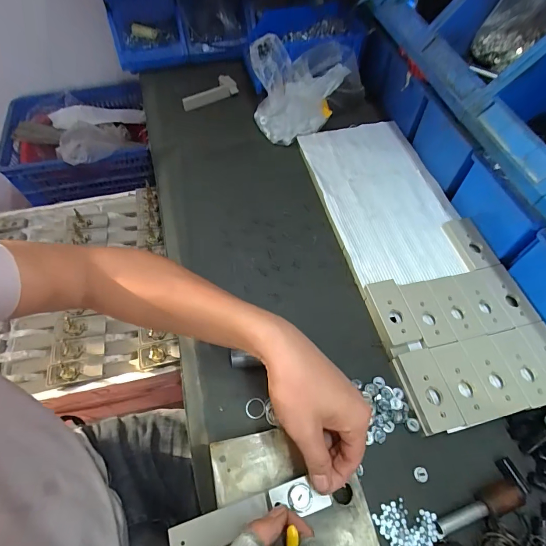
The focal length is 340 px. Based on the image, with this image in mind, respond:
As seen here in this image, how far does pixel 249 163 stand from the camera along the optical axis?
2.177 ft

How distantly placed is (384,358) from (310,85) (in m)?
0.44

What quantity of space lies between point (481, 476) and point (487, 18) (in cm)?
61.7

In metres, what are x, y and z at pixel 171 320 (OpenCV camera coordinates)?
(-0.102, 0.048, 0.340)

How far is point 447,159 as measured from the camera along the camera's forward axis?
58.5 cm

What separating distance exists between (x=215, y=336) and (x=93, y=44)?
933 millimetres

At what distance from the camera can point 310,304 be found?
49.4cm

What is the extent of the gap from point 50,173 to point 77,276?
34.75 inches

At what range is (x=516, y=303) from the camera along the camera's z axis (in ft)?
1.56

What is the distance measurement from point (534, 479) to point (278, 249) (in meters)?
0.42

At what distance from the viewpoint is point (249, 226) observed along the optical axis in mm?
565

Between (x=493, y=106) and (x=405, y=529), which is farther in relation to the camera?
(x=493, y=106)

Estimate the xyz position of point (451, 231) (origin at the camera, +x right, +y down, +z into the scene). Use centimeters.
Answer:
(28.6, -6.6, 54.3)

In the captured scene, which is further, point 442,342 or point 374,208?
point 374,208

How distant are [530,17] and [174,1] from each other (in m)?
0.59

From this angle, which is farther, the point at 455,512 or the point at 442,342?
the point at 442,342

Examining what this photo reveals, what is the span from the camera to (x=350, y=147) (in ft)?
2.22

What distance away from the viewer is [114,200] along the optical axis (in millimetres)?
864

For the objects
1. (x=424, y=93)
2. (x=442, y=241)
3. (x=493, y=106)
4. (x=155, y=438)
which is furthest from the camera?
(x=424, y=93)

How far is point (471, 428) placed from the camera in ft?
1.32

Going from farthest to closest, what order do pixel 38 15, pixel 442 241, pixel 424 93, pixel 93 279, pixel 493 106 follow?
pixel 38 15 → pixel 424 93 → pixel 442 241 → pixel 493 106 → pixel 93 279

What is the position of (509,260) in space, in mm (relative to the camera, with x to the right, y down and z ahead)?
(346, -18, 495)

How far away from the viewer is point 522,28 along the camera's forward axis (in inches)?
19.01
